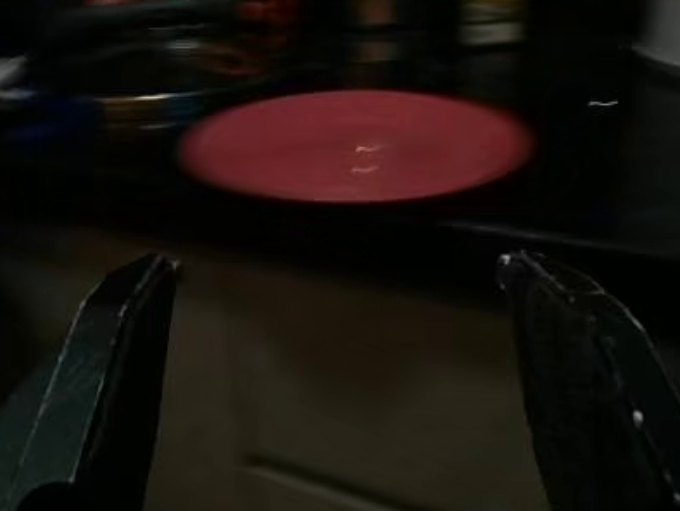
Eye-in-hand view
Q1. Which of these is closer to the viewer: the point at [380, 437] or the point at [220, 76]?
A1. The point at [380, 437].

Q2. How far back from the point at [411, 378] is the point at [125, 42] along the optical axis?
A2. 0.23 metres.

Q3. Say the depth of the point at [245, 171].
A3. 0.43 metres.

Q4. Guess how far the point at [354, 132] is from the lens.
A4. 0.51 metres.

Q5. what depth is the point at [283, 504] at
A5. 0.57 metres.

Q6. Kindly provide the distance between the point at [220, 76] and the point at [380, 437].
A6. 0.34 metres.

